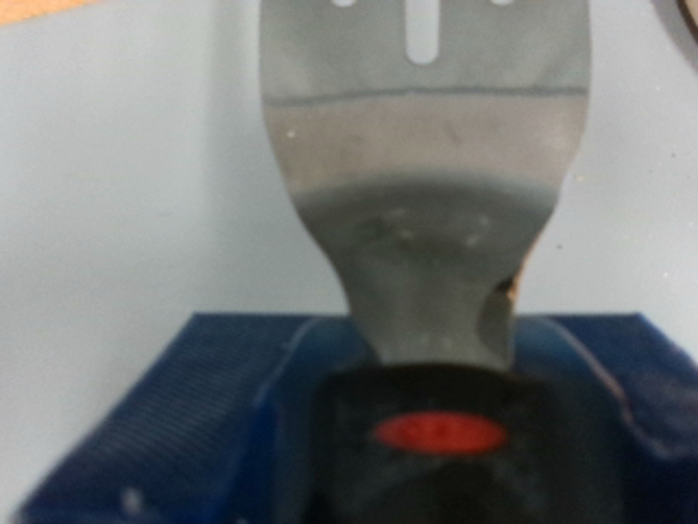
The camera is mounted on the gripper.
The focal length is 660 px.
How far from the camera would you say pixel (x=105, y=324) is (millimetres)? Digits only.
149

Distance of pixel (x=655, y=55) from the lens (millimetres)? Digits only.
158

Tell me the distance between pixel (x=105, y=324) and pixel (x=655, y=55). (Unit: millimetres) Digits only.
141

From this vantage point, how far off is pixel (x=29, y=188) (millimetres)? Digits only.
155

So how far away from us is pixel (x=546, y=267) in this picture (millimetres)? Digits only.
149

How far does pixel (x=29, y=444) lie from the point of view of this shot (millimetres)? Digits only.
145

